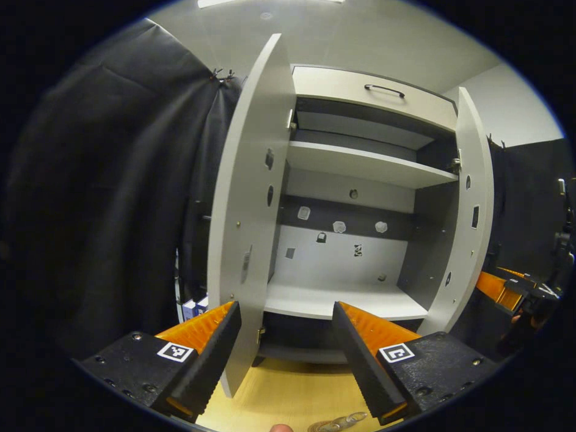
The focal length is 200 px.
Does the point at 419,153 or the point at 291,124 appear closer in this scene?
the point at 291,124

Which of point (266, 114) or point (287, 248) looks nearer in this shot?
point (266, 114)

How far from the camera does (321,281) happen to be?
62.6cm

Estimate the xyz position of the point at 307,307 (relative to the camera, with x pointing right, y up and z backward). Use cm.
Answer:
(4.8, -25.3, -42.9)

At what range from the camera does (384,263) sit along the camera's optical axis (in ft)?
2.013

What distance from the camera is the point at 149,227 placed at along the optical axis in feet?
1.692

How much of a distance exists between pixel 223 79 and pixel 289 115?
0.841m

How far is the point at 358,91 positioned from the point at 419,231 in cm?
51.8

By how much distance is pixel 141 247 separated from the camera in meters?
0.483

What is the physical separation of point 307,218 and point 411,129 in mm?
480

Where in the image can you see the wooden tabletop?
[289,393]

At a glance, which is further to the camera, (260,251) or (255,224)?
(260,251)

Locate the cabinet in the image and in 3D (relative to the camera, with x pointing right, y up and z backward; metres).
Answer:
[350,179], at (0.219, 0.144, -0.647)

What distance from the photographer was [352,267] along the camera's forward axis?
63.0 cm

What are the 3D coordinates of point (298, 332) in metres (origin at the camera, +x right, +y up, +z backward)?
(0.033, -0.423, -0.525)

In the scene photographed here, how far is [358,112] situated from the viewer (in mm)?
436

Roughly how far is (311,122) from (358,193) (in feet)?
1.041

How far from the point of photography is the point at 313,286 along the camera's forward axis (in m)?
0.575

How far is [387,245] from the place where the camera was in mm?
615
